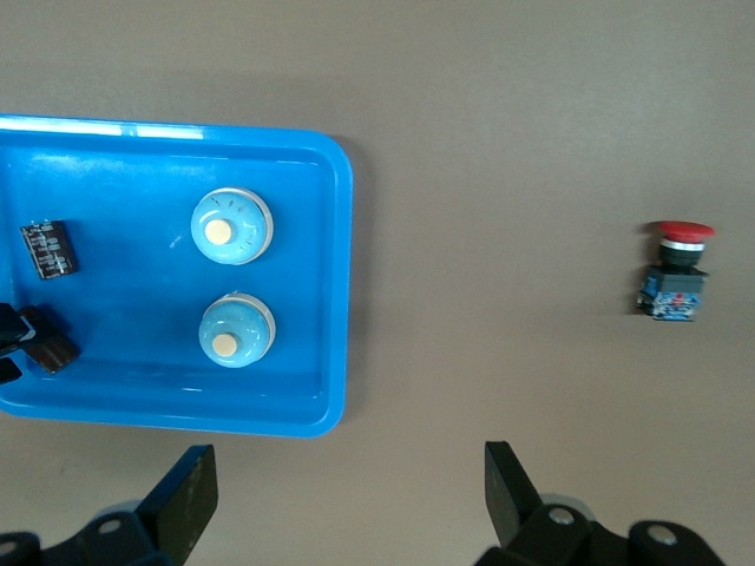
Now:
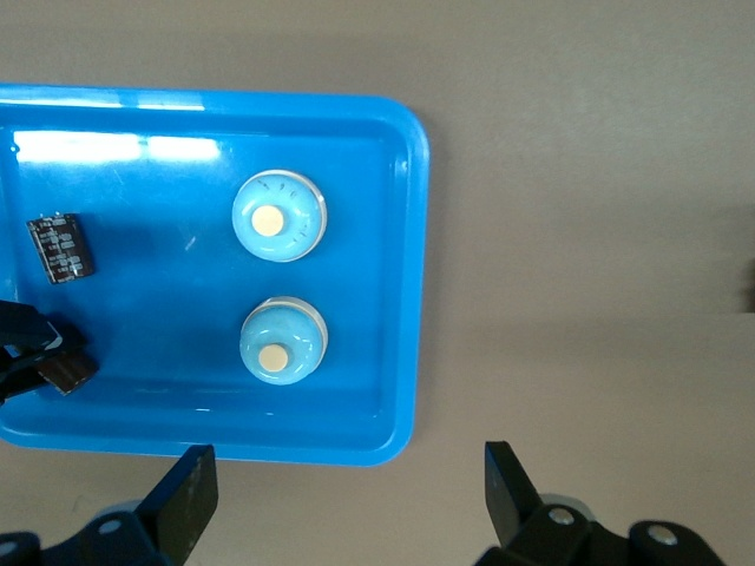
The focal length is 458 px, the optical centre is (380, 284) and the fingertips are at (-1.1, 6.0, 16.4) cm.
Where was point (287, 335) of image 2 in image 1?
[237, 326]
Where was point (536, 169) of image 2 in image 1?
[449, 189]
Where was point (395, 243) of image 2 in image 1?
[328, 250]
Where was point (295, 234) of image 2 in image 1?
[242, 242]
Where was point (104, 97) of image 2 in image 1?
[86, 125]
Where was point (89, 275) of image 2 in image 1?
[73, 272]
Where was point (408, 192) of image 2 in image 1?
[336, 209]
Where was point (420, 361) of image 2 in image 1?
[354, 349]
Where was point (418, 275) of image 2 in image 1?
[345, 277]
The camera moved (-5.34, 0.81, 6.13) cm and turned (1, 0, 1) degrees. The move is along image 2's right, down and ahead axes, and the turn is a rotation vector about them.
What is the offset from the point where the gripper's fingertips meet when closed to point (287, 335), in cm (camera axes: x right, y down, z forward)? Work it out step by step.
Match in image 1: (237, 326)
Lens distortion: small
Corrected for the turn = (237, 326) rotated by (-1, 0, -1) degrees = (238, 337)
Disparity in x = 238 - 287 = -49 px
Pixels from centre = 238 - 380 = -142 px
Depth = (focal length * move right - pixels from centre * move ahead) / disparity = (458 * (-5.34) - (-142) * 6.13) / (-49) = (-2445.72 - (-870.46)) / (-49) = -1575.26 / (-49) = 32.1 cm
Right of the camera = (x - centre x) * depth / focal length = (287 - 380) * 32.1 / 458 = -6.5 cm
Down from the camera = (y - centre y) * depth / focal length = (335 - 284) * 32.1 / 458 = 3.6 cm
Offset = (right, down, depth) - fingertips = (-6.5, 3.6, 32.1) - (-1.1, 6.0, 16.4) = (-5.4, -2.4, 15.7) cm
Between the fingers? no
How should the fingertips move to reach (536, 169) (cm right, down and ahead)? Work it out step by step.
Match in image 1: (449, 189)
Lens distortion: small
Corrected for the turn = (449, 189) rotated by (-1, 0, -1) degrees = (447, 196)
Disparity in x = 447 - 536 = -89 px
Pixels from centre = 447 - 380 = 67 px
Depth = (focal length * move right - pixels from centre * move ahead) / disparity = (458 * (-5.34) - 67 * 6.13) / (-89) = (-2445.72 - 410.71) / (-89) = -2856.43 / (-89) = 32.1 cm
Right of the camera ~ 11.0 cm
Down from the camera ~ -8.2 cm
Offset = (right, down, depth) - fingertips = (11.0, -8.2, 32.1) - (-1.1, 6.0, 16.4) = (12.1, -14.2, 15.7) cm
Between the fingers? no
